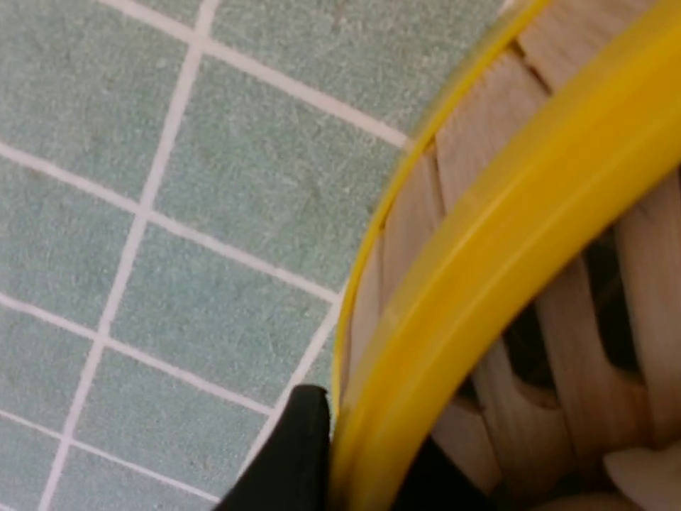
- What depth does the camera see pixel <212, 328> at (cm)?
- roughly 16 cm
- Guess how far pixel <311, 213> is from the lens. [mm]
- roughly 144 mm
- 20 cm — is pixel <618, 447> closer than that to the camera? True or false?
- true
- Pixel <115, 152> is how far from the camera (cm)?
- roughly 14 cm
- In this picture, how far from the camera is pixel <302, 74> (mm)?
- roughly 128 mm
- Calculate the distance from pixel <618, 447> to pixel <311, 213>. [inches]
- roughly 3 in
